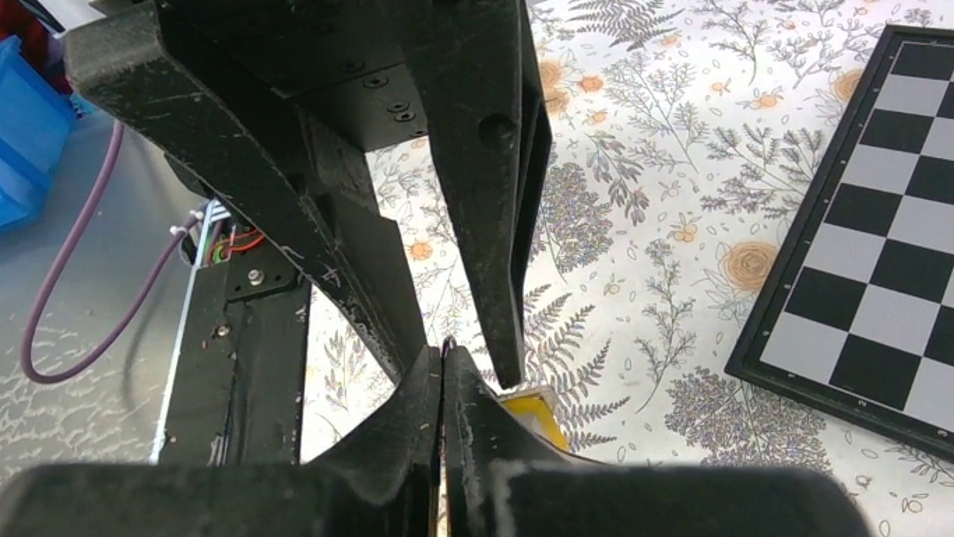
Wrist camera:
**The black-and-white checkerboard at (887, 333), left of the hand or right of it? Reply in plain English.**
Right, no doubt.

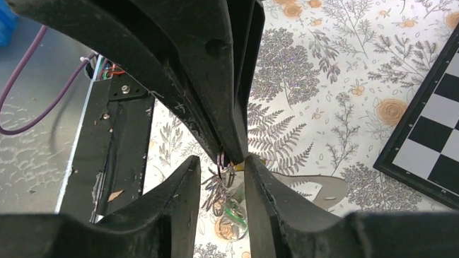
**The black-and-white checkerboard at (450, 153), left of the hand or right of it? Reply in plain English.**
Right, no doubt.

